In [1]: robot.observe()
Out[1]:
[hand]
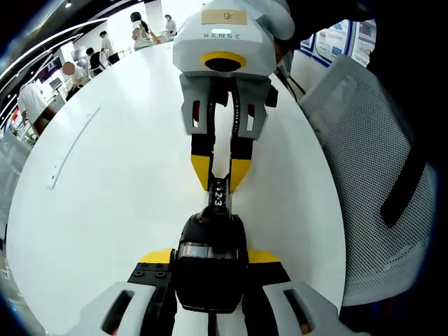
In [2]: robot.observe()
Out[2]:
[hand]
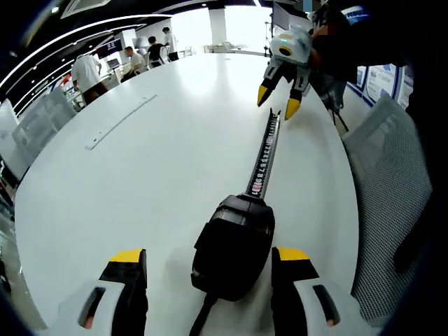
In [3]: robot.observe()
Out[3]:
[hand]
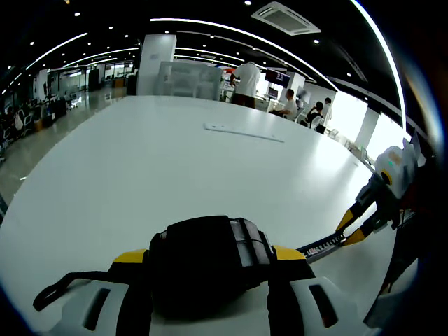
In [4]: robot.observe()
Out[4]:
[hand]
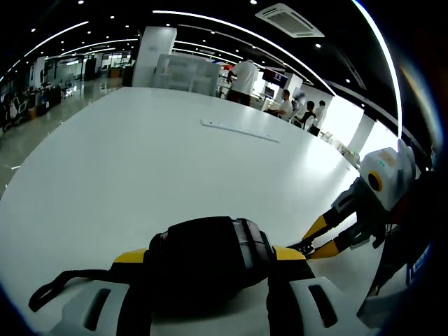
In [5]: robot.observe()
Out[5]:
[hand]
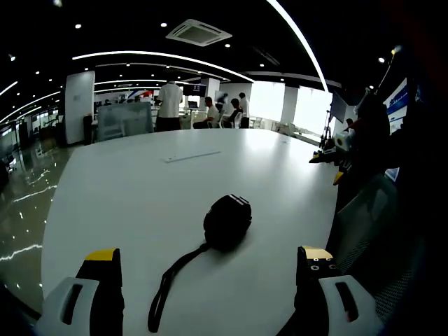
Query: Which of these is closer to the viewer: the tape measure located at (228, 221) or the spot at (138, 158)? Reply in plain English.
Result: It's the tape measure located at (228, 221).
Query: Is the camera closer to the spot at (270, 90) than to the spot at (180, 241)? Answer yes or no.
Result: No.
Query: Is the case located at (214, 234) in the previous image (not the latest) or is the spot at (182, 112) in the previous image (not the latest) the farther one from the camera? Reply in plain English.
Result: the spot at (182, 112) in the previous image (not the latest)
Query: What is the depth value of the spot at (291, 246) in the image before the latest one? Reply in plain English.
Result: Approximately 6.7 in.
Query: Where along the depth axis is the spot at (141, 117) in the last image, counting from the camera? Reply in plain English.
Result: The camera is 40.8 in from the spot at (141, 117) in the last image.
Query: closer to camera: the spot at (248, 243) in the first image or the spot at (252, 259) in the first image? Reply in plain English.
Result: The spot at (252, 259) in the first image is closer to the camera.
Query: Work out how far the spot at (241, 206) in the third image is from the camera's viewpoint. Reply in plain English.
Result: 8.0 in from the camera.
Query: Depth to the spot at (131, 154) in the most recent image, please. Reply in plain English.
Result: About 23.0 in from the camera.
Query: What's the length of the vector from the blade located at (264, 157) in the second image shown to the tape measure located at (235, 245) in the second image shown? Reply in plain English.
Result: It comes to 7.1 in.
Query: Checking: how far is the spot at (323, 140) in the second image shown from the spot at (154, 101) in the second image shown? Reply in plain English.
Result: Approximately 18.9 in.
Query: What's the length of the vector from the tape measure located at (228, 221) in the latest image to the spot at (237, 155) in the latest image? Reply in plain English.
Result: Roughly 20.4 in.
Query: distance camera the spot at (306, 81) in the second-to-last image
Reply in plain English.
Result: The spot at (306, 81) in the second-to-last image sits about 175.5 in away.
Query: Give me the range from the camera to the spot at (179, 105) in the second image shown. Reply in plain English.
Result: I'd estimate 13.9 in.
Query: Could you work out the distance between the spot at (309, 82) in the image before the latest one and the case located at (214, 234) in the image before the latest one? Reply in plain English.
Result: Somewhere around 285.3 in.
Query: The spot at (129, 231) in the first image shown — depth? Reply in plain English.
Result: 6.3 in or so.
